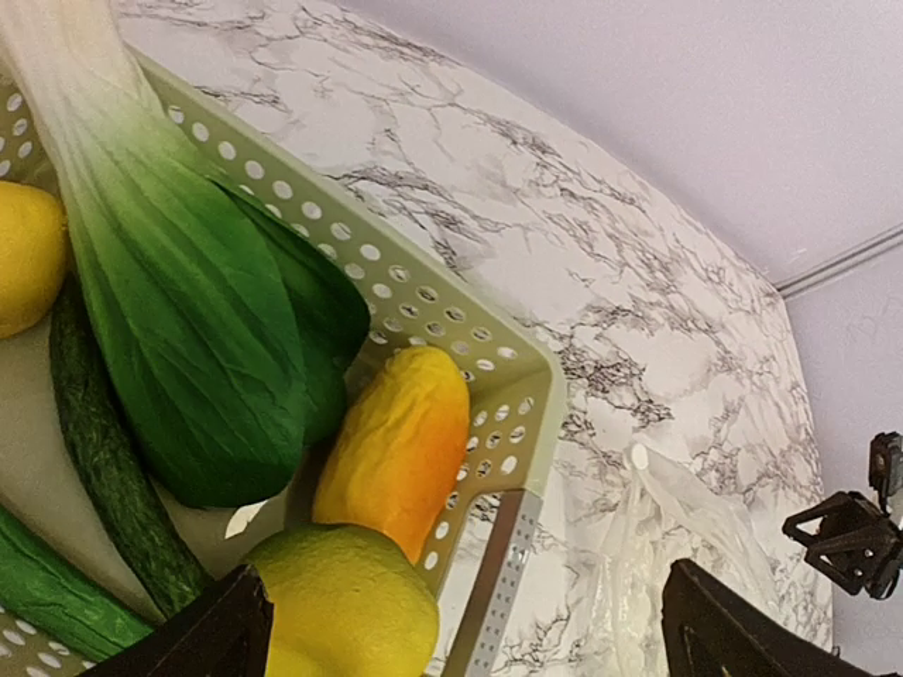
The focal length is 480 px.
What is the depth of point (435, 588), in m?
0.18
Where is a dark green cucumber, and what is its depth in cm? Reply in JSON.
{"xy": [99, 452], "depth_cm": 14.1}
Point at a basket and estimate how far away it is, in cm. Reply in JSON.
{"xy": [466, 635], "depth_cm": 14.8}
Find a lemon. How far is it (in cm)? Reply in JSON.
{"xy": [346, 607], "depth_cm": 12.2}
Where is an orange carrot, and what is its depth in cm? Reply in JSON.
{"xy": [395, 444], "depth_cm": 18.3}
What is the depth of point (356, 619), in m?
0.12
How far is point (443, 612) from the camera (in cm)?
22.4
